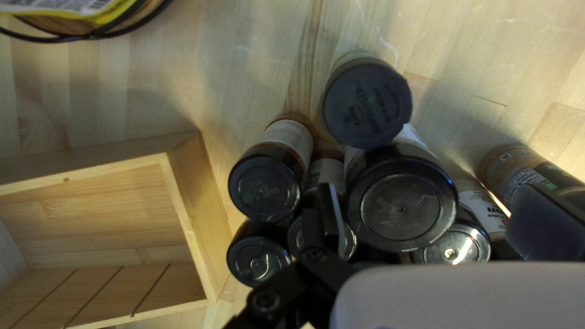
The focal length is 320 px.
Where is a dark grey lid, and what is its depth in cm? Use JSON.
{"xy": [367, 104], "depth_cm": 15.3}
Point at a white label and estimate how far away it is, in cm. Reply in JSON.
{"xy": [483, 206], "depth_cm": 23.2}
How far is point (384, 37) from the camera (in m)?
0.242
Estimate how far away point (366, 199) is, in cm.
15.6
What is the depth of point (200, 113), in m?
0.288
